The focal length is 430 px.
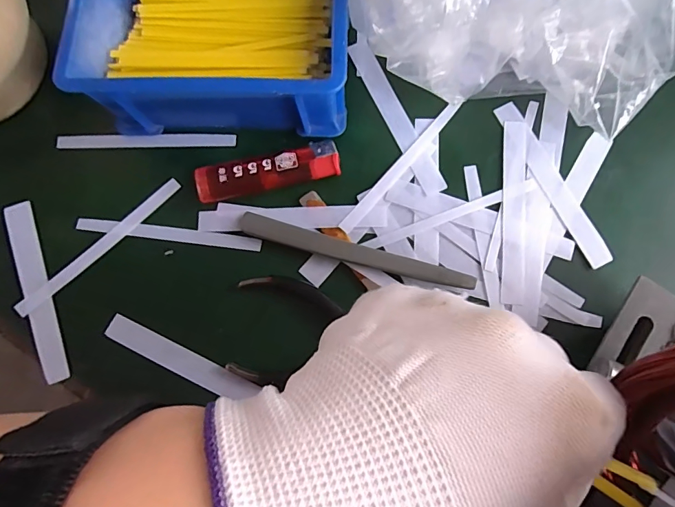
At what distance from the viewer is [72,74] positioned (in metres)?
0.23

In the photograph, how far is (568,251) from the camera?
23.5 centimetres

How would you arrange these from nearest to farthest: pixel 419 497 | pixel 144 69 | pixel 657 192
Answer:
pixel 419 497, pixel 144 69, pixel 657 192

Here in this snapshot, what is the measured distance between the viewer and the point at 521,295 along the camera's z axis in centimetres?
23.1

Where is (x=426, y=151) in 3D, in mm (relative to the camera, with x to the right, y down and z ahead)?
(53, -61, 254)

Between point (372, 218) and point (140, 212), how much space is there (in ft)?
0.45

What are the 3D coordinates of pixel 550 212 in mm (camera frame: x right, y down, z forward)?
(122, -24, 240)

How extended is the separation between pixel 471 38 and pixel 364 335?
0.609 feet

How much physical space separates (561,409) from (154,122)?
25.8 centimetres

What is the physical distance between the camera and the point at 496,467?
93 millimetres

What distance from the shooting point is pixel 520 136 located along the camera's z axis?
250 mm

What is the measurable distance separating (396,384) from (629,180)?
0.34 m

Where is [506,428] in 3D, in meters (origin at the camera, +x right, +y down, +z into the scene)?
(0.039, 0.040, 0.096)

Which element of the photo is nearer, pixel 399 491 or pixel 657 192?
pixel 399 491

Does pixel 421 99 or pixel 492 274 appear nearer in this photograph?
pixel 492 274

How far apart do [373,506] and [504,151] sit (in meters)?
0.21

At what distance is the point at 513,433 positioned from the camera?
9.5 centimetres

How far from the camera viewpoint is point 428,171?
0.822 ft

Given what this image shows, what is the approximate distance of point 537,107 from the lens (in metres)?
0.26

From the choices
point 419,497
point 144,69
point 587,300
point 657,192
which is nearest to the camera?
point 419,497

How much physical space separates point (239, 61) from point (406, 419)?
223mm

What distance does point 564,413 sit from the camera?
95 millimetres
